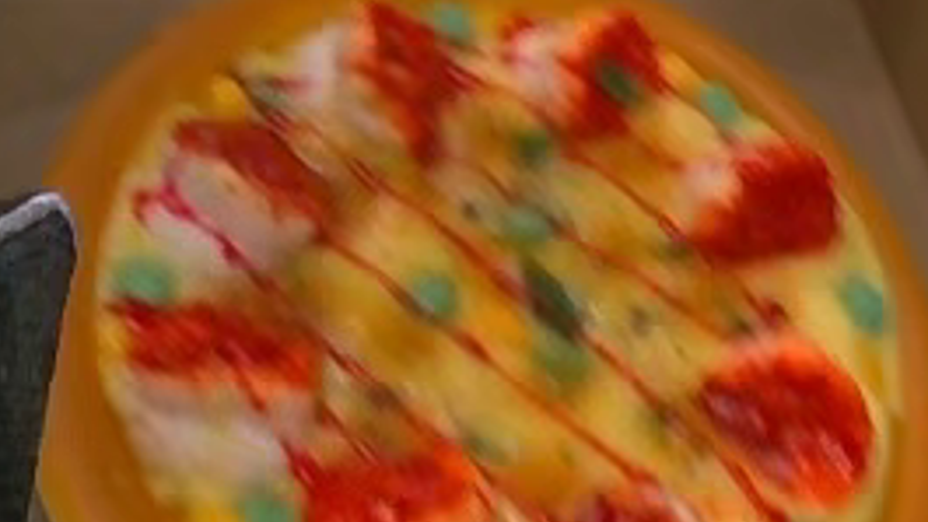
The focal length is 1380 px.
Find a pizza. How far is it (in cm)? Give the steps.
Pixel: (499, 345)
Endpoints: (99, 369), (898, 369)
Apparent size = 898 − 99 = 799 px
True size ≈ 13.8 cm
Depth = focal length × true size / apparent size = 1380 × 13.8 / 799 = 23.8 cm
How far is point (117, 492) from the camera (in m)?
0.208
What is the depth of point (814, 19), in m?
0.315
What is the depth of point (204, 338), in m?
0.224
